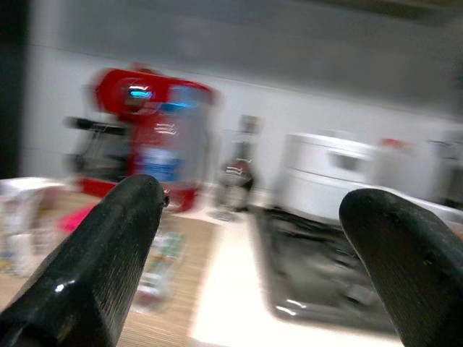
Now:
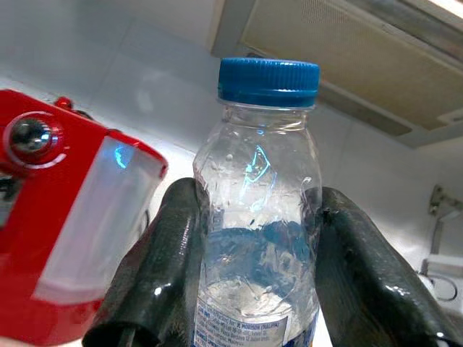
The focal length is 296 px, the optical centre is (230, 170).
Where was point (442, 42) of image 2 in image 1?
out of view
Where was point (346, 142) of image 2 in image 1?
[365, 40]
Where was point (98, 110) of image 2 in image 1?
[158, 63]
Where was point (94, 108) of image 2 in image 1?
[154, 62]
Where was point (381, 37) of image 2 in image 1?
out of view
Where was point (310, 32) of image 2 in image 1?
out of view
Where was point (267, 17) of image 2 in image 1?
out of view
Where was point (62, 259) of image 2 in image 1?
hidden
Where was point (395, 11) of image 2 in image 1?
out of view
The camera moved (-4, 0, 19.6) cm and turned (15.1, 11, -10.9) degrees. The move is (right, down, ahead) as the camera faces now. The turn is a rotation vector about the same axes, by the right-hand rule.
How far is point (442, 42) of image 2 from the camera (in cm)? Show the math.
Match in image 1: out of view, so can't triangulate
Depth ≈ 41.1 cm
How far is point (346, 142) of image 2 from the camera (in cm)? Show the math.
Match in image 1: (365, 40)
Lens distortion: small
Corrected for the turn = (365, 40) rotated by (-15.1, -11, 10.9) degrees = (307, 149)
Shift in x = 307 − 346 = -39 px
Pixels from centre = 307 − 230 = 77 px
Depth = (focal length × move right − pixels from centre × move ahead) ÷ shift = (296 × (-4) − 77 × 19.6) ÷ (-39) = (-1184 − 1509.2) ÷ (-39) = -2693.2 ÷ (-39) = 69.1 cm
